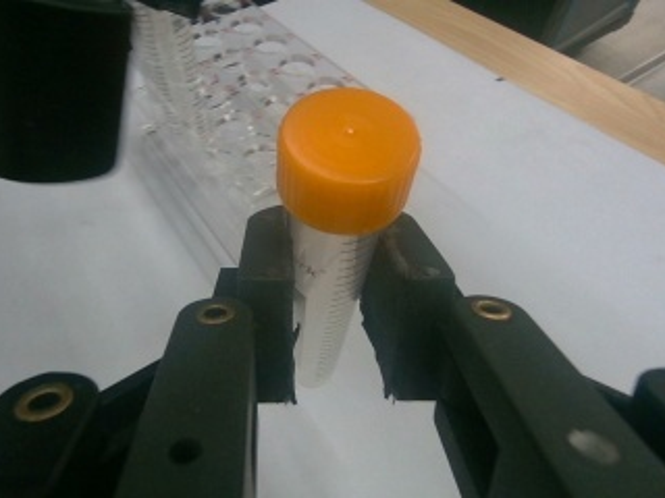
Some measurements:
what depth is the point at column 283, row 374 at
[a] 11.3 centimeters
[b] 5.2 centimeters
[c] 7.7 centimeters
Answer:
c
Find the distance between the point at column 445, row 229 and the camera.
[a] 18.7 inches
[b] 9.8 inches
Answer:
b
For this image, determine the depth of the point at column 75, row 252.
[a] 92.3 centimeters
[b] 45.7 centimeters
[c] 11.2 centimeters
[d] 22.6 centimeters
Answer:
d
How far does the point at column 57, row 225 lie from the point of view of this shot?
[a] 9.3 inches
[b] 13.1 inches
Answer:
a
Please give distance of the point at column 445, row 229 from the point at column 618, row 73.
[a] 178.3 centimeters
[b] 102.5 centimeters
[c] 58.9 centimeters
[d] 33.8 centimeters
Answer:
a
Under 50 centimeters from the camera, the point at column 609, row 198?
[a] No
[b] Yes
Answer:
b
